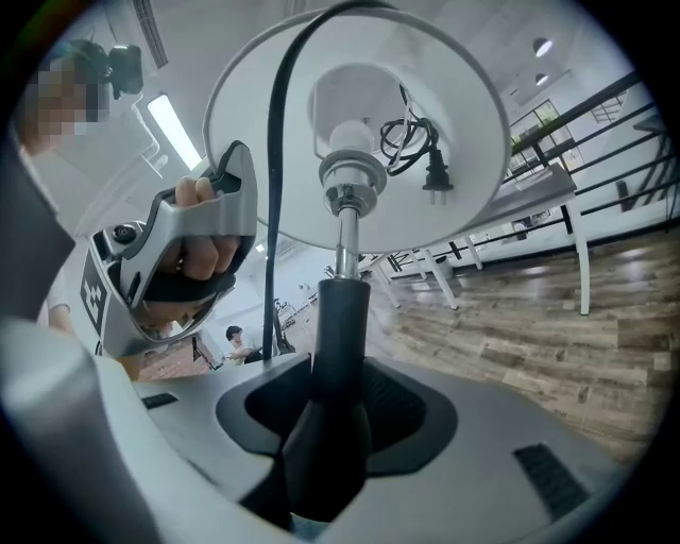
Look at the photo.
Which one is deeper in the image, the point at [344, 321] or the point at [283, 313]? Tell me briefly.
The point at [283, 313] is further away.

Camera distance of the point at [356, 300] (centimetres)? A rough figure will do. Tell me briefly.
The depth is 9 centimeters.

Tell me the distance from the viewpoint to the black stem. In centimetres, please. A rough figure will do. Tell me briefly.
It's roughly 9 centimeters from the lens.

